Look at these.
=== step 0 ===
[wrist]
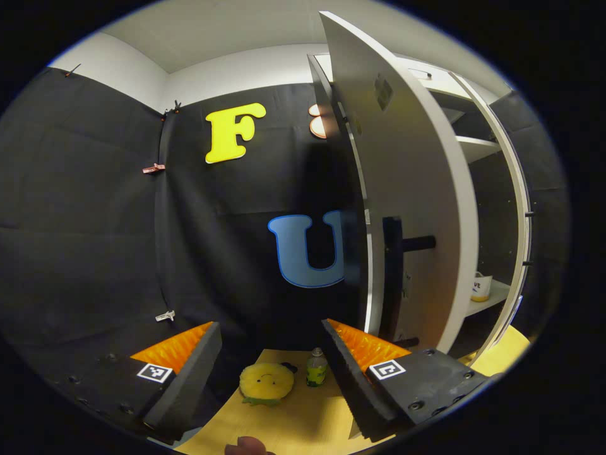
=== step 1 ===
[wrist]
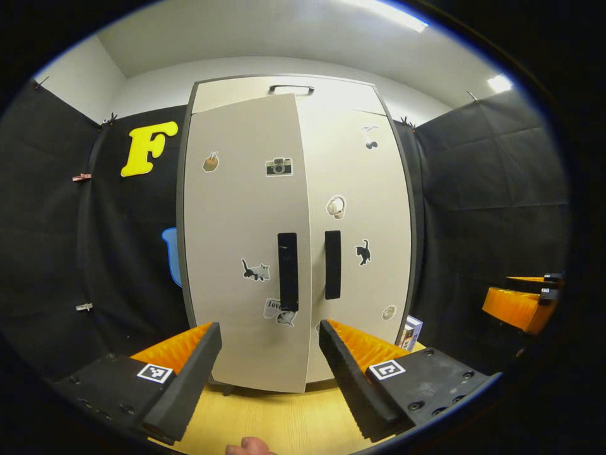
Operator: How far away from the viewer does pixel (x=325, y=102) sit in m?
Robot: Roughly 0.423 meters
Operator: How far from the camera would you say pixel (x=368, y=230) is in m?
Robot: Roughly 0.397 meters
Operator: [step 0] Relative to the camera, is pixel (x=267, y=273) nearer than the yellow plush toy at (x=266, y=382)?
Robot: No
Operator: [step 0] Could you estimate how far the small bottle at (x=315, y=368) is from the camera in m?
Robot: Roughly 0.489 meters
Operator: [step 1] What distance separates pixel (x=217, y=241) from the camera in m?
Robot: Roughly 0.337 meters
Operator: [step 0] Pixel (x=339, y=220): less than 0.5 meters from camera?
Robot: No
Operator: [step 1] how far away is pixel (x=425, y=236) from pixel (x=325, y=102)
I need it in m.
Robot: Roughly 0.922 meters
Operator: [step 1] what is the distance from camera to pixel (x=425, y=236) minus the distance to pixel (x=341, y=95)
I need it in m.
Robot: Roughly 0.535 meters
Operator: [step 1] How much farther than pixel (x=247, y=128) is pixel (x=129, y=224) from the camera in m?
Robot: Roughly 0.306 meters
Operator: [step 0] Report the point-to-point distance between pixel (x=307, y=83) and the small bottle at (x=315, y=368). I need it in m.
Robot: Roughly 1.290 meters
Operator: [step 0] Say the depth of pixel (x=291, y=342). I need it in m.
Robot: Roughly 0.752 meters
